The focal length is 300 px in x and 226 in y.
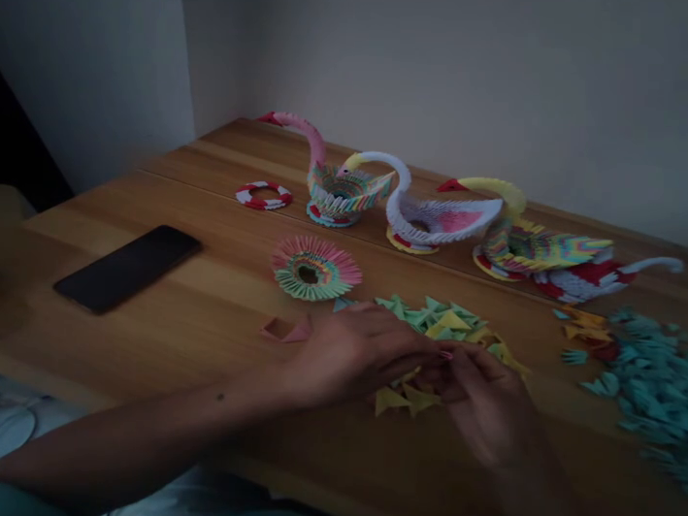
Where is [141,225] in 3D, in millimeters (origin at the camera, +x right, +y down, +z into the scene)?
(-303, -63, 425)

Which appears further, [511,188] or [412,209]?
[412,209]

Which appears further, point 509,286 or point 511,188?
point 509,286

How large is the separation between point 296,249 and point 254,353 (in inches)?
6.76

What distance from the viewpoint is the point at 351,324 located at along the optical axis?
0.835 feet

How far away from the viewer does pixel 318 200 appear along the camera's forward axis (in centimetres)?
47.6

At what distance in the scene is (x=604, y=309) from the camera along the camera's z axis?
565mm

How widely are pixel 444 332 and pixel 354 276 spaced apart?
137 millimetres

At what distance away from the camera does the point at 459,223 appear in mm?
517

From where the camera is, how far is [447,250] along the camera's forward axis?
22.97 inches

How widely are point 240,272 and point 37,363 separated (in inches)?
9.26

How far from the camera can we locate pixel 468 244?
0.592m

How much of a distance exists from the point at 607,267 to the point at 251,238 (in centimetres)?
53.8

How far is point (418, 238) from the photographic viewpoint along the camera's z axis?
49.3 cm

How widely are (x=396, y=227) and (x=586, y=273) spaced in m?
0.299

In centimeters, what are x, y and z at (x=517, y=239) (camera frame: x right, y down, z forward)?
(30.2, -4.7, 56.7)

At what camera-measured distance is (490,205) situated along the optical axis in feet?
1.526

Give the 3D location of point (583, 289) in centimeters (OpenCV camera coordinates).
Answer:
(37.4, 6.2, 53.5)

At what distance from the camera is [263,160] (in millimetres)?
668

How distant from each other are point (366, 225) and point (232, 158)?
14.84 inches
